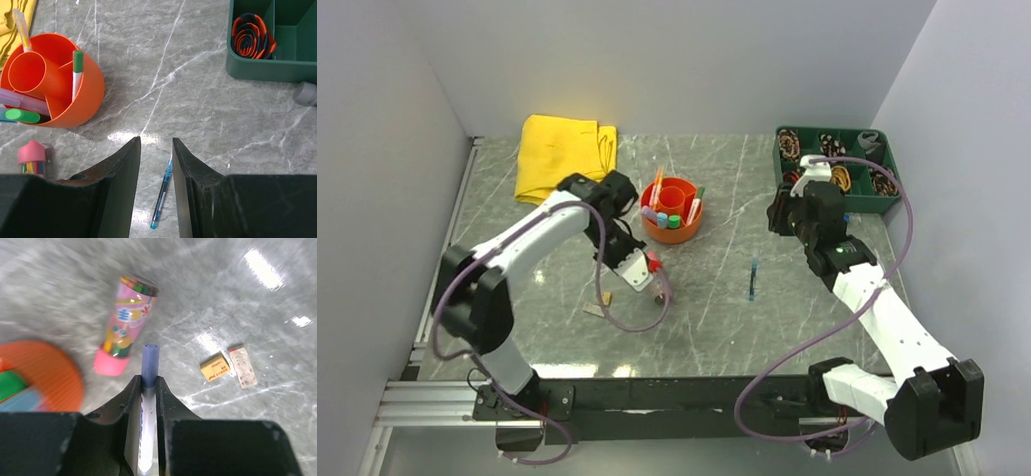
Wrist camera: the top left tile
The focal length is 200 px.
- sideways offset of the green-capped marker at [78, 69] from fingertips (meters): left by 0.116
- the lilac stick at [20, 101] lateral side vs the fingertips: left
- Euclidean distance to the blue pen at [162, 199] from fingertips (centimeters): 19.9
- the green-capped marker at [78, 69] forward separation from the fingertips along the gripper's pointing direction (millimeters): 150
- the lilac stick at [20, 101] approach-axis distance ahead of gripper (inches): 5.1
